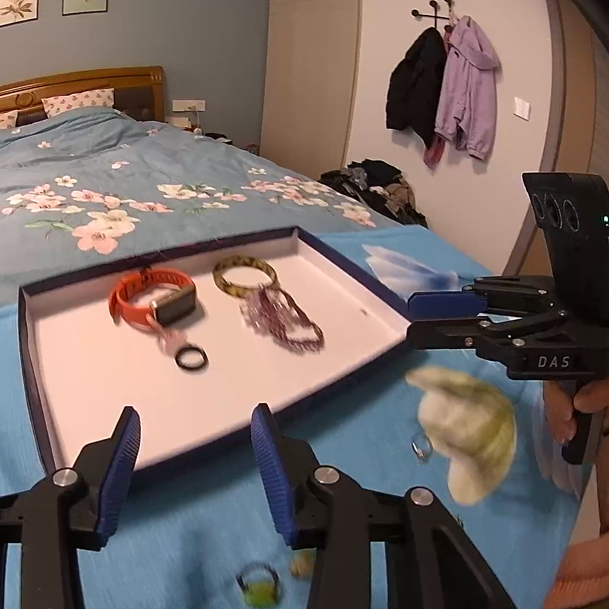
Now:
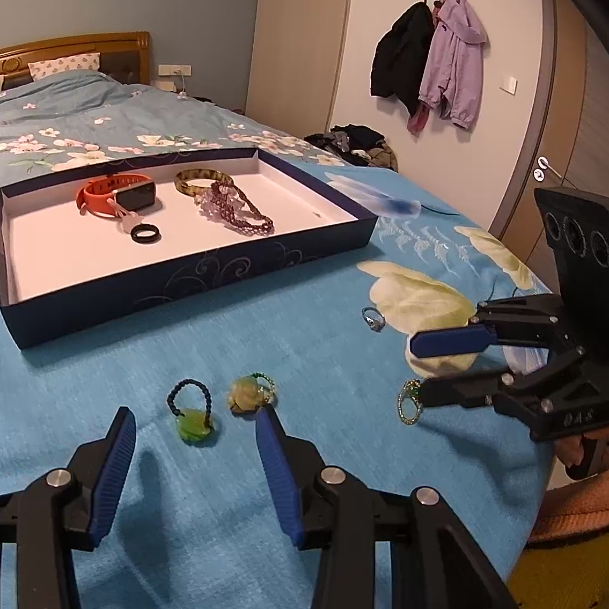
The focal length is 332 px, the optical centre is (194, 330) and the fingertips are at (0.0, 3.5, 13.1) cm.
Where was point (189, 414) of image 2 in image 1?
[257, 589]
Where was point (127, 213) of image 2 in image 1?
[169, 330]
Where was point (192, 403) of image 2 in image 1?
[259, 580]
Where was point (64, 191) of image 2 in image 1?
[93, 289]
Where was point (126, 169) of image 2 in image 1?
[160, 261]
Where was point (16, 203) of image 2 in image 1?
[41, 303]
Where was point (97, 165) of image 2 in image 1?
[130, 257]
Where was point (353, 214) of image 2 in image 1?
[402, 314]
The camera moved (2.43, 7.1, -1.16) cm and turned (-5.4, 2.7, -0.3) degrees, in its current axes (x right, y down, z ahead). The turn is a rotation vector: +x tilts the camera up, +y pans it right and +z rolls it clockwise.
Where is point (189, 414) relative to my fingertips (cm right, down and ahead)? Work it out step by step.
Same point in image 1: (257, 589)
Lens distortion: too large to triangulate
Depth by eye: about 14.1 cm
Right of the camera = (x - centre x) * depth / focal length = (189 - 194) * 14.1 / 332 = -0.2 cm
Down from the camera = (y - centre y) * depth / focal length = (414 - 330) * 14.1 / 332 = 3.6 cm
From the fingertips = (right, down, depth) - fingertips = (-0.2, 3.6, 14.1) - (0.0, 3.5, 13.1) = (-0.2, 0.1, 1.0) cm
Between the fingers? maybe
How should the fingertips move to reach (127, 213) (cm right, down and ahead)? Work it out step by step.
Same point in image 1: (169, 330)
Lens distortion: too large to triangulate
Depth by eye: about 24.6 cm
Right of the camera: about -5.3 cm
Down from the camera: about -9.2 cm
From the fingertips = (right, down, depth) - fingertips = (-5.3, -9.2, 24.6) - (0.0, 3.5, 13.1) = (-5.3, -12.7, 11.5) cm
Between the fingers? no
